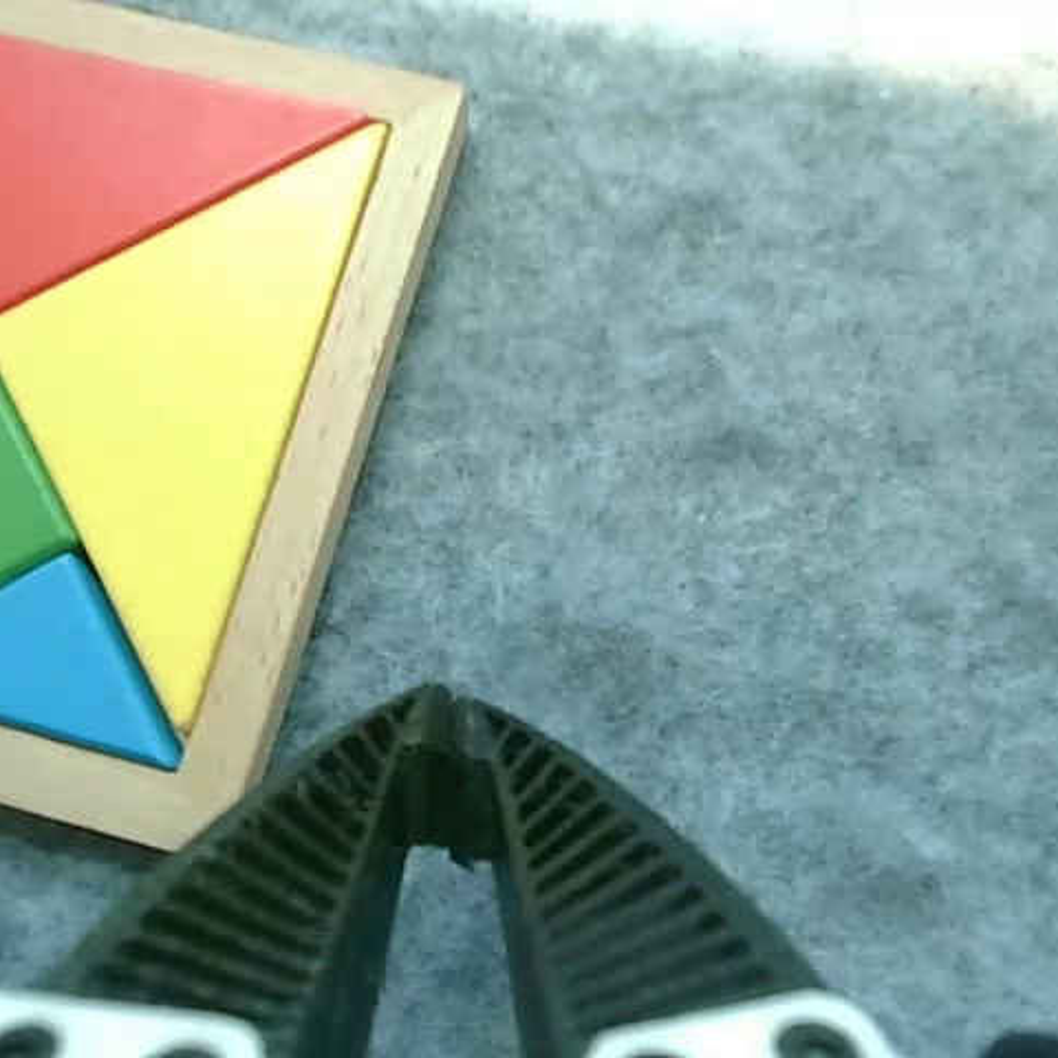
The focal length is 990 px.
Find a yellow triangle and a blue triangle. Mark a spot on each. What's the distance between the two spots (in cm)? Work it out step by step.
Yellow triangle: at (150, 369), depth ~ 14.0 cm
Blue triangle: at (38, 655), depth ~ 13.2 cm
Offset across the image ~ 4.1 cm
Depth offset = 14.0 - 13.2 = 0.8 cm
Total distance = sqrt(offset across the image**2 + depth offset**2) = sqrt(4.1**2 + 0.8**2) = 4.2 cm
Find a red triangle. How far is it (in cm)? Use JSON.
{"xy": [38, 159], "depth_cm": 14.7}
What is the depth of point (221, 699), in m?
0.131
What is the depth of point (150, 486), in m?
0.137
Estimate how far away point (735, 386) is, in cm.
14.8
